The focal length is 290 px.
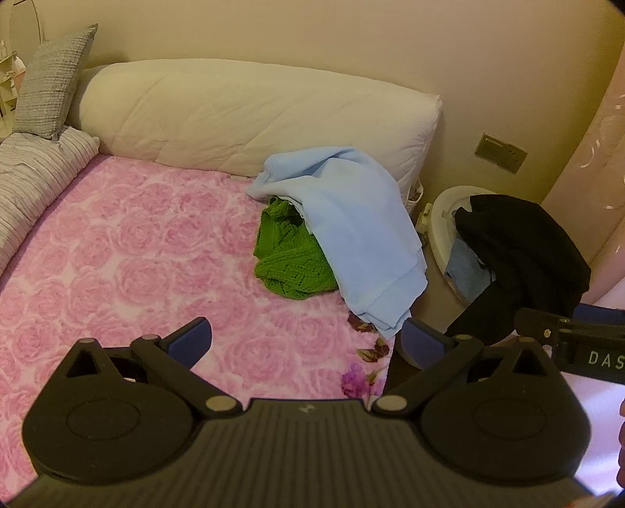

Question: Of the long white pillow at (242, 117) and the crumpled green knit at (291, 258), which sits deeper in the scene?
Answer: long white pillow

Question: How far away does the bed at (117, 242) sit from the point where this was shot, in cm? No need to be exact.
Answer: 55

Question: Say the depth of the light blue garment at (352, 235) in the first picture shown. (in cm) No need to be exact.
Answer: 50

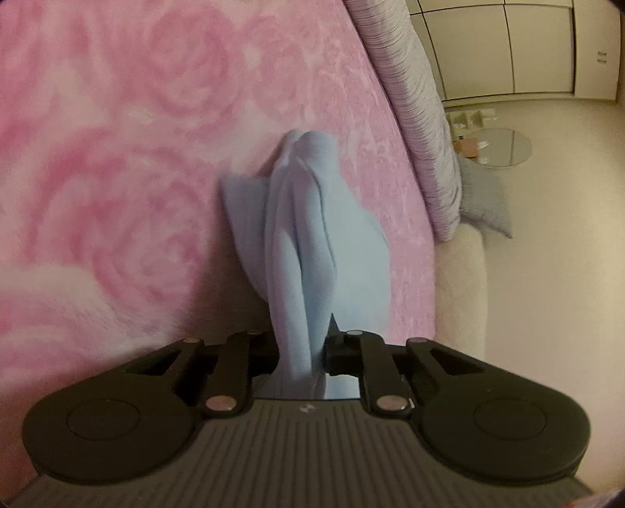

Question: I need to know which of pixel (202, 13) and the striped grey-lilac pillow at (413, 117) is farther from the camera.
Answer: striped grey-lilac pillow at (413, 117)

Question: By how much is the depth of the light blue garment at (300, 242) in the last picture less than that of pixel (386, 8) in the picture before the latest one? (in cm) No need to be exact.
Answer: 38

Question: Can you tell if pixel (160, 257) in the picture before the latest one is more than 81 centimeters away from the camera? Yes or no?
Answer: No.

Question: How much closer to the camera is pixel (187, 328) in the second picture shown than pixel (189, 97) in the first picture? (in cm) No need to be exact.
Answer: 47

